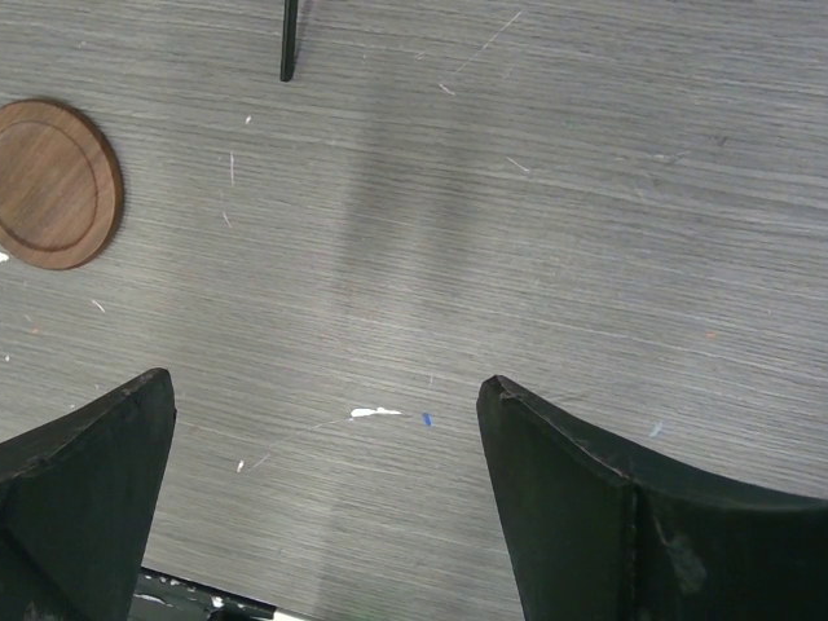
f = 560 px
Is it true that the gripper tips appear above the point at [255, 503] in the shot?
Yes.
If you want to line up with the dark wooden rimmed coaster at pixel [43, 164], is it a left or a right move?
Left.
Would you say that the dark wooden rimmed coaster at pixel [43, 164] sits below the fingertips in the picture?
No.
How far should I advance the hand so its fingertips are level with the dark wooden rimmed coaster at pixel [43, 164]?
Around 171 millimeters.
